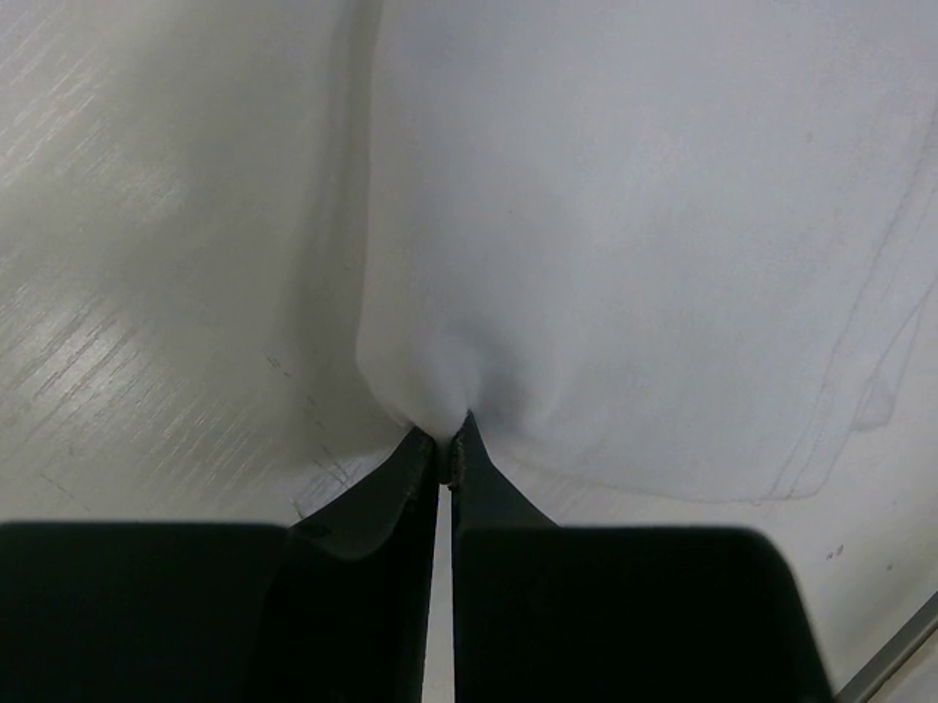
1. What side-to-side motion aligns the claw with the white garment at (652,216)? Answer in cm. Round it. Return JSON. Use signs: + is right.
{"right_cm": 5}
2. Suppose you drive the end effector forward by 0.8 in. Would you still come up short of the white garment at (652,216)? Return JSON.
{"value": true}
